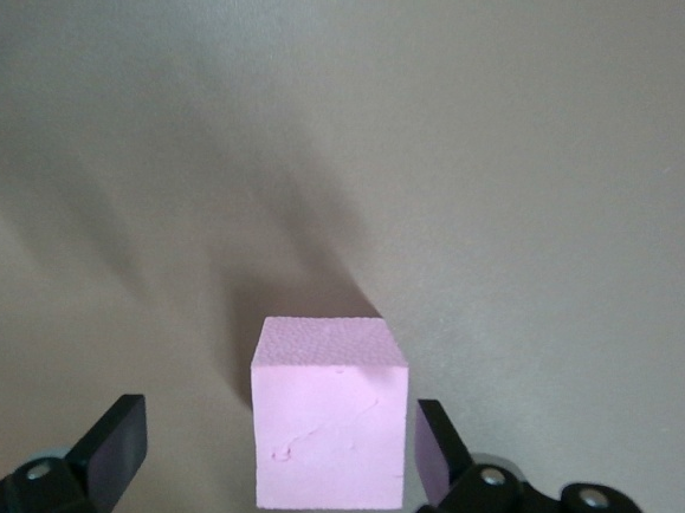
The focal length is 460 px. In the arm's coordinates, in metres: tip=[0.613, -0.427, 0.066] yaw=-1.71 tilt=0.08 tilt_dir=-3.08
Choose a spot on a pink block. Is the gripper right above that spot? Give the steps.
Pink block: pixel (328, 375)
Going straight down, the gripper lands at: (282, 407)
Gap right in the picture ≈ 0.018 m
Gap up in the picture ≈ 0.013 m
Picture right, in the arm's axes = (cos(yaw), sin(yaw)) = (cos(-1.71), sin(-1.71)) = (-0.139, -0.990)
Picture up, in the arm's axes = (-sin(yaw), cos(yaw)) = (0.990, -0.139)
Move = gap right × picture right + gap up × picture up = 0.018 × (-0.139, -0.990) + 0.013 × (0.990, -0.139) = (0.010, -0.020) m
New position = tip + move = (0.613, -0.427) + (0.010, -0.020) = (0.623, -0.447) m
Distance to move = √(0.010² + (-0.020)²) = 0.022 m
Lined up (within 0.02 m)? 0.022 ≥ 0.02, so no
